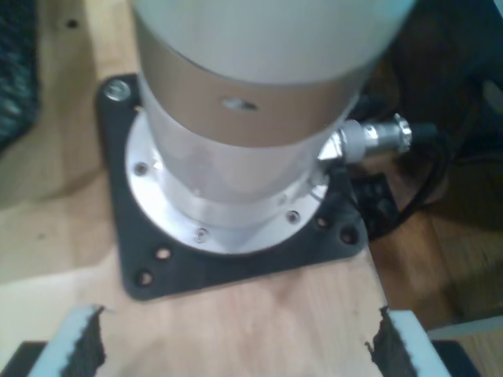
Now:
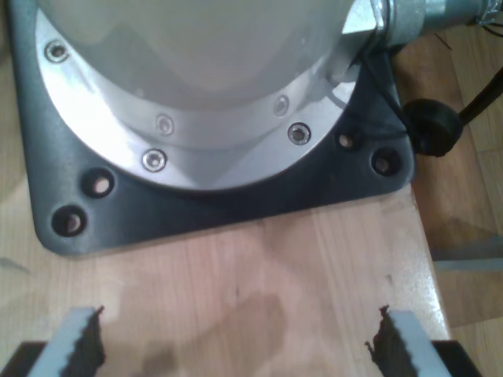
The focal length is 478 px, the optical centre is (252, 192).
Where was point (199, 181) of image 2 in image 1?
[229, 249]
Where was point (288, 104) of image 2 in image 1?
[285, 199]
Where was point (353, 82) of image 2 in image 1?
[324, 185]
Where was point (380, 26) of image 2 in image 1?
[340, 154]
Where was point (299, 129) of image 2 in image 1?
[292, 215]
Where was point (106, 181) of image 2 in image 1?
[168, 250]
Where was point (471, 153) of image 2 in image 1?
[435, 240]
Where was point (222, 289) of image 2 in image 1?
[244, 323]
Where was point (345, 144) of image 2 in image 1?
[322, 224]
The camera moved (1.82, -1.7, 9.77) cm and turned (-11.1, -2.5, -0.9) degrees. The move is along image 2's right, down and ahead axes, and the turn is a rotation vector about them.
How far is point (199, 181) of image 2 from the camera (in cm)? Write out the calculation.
Match in image 1: (229, 249)
Lens distortion: small
Corrected for the turn = (229, 249) rotated by (11.1, 2.5, 0.9) degrees = (250, 156)
Parallax in x = 250 - 199 = 51 px
Pixels from centre = 250 - 252 = -2 px
Depth = (focal length * move right - pixels from centre * move ahead) / parallax = (478 * 1.82 - (-2) * 9.77) / 51 = (869.96 - (-19.54)) / 51 = 889.5 / 51 = 17.4 cm
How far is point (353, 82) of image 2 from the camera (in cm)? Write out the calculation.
Match in image 1: (324, 185)
Lens distortion: small
Corrected for the turn = (324, 185) rotated by (11.1, 2.5, 0.9) degrees = (348, 92)
Parallax in y = 92 - 82 = 10 px
Pixels from centre = 92 - 192 = -100 px
Depth = (focal length * move down - pixels from centre * move ahead) / parallax = (478 * (-1.7) - (-100) * 9.77) / 10 = (-812.6 - (-977)) / 10 = 164.4 / 10 = 16.4 cm
